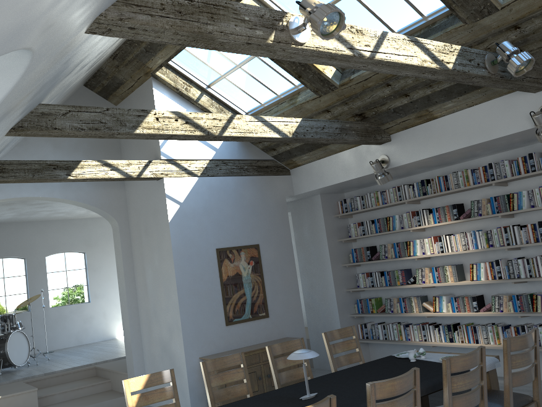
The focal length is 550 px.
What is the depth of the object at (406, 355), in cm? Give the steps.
Edge pixels: (394, 355), (421, 356)
Actual size ≈ 25.1 cm
Size in the image = √((421 - 394)² + (356 - 355)²) = 27 px
Depth = focal length · actual size / size in the image = 550 · 25.1 / 27 = 511.3 cm
